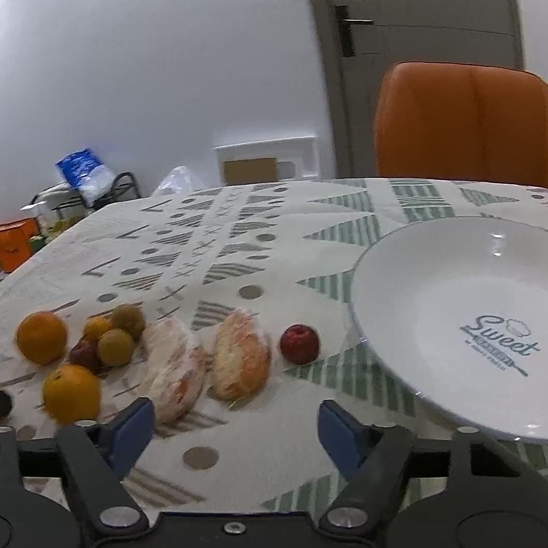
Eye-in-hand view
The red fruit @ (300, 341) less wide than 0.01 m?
no
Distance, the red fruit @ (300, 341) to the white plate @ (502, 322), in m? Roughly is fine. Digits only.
0.14
